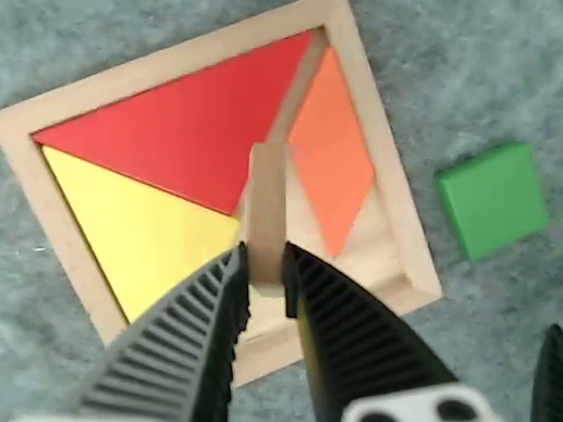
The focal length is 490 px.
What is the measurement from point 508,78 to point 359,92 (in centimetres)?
5.7

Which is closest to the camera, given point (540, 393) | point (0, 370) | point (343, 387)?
point (343, 387)

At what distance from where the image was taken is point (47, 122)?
0.516ft

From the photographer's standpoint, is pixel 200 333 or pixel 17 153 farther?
pixel 17 153

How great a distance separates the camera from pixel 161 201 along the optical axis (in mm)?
165

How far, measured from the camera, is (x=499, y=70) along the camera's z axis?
0.582ft

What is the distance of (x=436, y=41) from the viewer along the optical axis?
173mm

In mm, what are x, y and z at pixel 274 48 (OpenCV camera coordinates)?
(-2, -53, 160)

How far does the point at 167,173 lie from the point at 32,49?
58 millimetres

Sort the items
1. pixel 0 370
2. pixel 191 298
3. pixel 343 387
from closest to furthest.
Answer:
pixel 343 387 < pixel 191 298 < pixel 0 370

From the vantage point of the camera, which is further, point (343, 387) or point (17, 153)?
point (17, 153)

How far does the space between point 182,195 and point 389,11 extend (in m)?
0.095

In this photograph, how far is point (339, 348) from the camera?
9.0 centimetres

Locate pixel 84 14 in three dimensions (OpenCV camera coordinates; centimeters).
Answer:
(-6.3, -6.3, 15.9)

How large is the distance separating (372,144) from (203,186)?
61 mm

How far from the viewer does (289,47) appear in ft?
0.530

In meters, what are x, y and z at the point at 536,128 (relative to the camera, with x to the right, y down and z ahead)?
(0.096, -0.031, 0.184)

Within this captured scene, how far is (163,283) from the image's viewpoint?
170 millimetres

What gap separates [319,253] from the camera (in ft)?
0.601

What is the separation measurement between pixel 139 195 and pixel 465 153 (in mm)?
118

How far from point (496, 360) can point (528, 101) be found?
10.5 cm

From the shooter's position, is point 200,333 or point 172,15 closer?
point 200,333

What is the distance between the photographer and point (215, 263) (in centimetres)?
11.4
